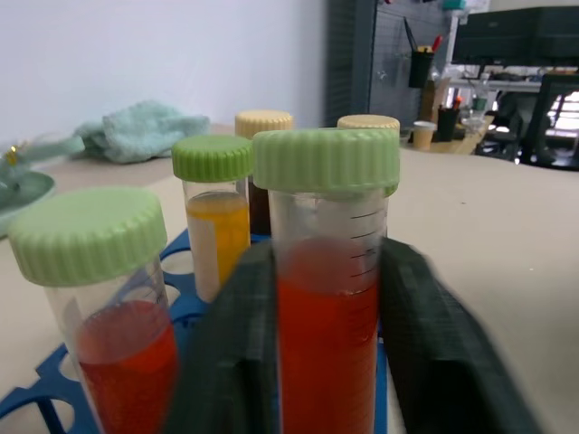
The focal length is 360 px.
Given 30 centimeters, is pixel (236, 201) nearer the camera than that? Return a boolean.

True

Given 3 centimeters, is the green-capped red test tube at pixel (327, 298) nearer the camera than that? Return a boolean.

False

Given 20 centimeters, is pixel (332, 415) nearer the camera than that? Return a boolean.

True

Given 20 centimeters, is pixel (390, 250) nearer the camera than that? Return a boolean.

True

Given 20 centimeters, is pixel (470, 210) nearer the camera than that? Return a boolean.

False

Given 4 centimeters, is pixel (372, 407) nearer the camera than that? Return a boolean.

False

